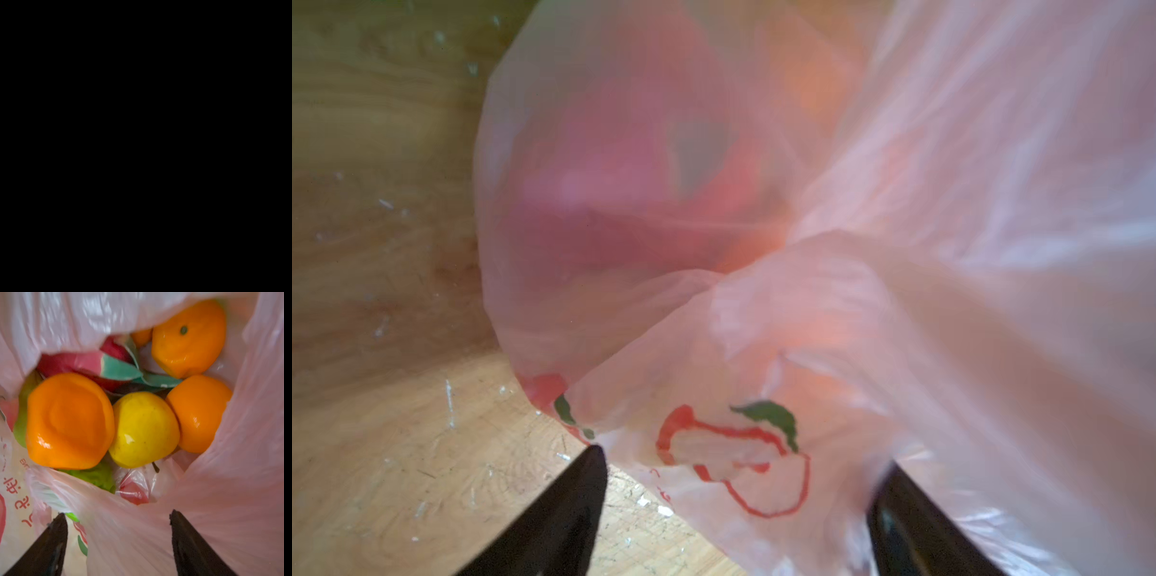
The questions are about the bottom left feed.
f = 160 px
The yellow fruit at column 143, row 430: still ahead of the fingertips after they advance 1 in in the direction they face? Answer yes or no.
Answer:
yes
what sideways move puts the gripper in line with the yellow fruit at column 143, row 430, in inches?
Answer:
Maybe 0.8 in right.
